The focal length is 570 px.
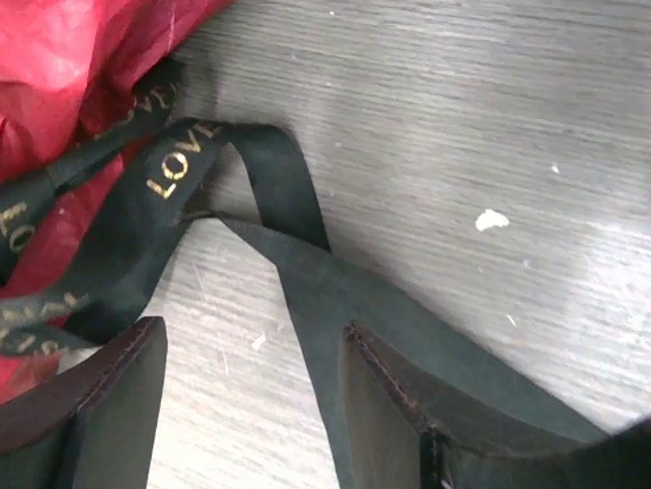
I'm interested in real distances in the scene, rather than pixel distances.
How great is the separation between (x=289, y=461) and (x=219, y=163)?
5.27 inches

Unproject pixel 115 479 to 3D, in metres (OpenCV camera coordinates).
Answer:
(-0.036, 0.040, 0.093)

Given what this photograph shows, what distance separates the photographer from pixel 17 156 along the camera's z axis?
0.174m

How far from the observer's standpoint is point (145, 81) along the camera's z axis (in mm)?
199

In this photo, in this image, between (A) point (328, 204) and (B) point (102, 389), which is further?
(A) point (328, 204)

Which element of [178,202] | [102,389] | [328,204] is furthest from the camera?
[328,204]

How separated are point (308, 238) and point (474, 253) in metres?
0.064

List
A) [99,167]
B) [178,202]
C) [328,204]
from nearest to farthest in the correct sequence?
[99,167] → [178,202] → [328,204]

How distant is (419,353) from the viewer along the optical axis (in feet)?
0.742

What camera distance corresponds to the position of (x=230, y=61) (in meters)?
0.232

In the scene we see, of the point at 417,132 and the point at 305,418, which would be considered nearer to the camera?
the point at 417,132

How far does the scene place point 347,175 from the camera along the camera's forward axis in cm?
22.6

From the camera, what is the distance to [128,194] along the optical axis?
0.653ft

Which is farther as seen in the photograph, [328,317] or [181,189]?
[328,317]

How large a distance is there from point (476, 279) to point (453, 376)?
3.8 centimetres

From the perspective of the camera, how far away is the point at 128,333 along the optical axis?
12.4 centimetres

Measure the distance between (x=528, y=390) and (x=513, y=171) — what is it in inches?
3.18

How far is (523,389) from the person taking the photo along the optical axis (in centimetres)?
21.9

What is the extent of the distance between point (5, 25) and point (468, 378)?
0.631 feet

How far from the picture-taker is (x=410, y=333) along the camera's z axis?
226 mm

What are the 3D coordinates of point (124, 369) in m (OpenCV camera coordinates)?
(-0.037, 0.023, 0.101)

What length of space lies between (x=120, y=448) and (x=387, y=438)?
1.82 inches

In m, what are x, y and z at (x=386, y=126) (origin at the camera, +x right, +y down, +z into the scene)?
(0.022, -0.044, 0.221)
